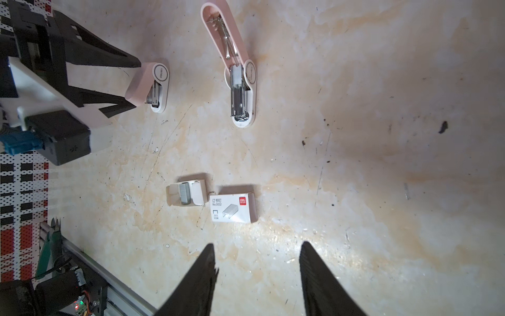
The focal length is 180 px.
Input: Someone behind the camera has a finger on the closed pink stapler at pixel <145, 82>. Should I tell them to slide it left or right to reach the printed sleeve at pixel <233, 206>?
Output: right
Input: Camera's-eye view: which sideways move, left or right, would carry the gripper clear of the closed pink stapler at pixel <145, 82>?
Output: right
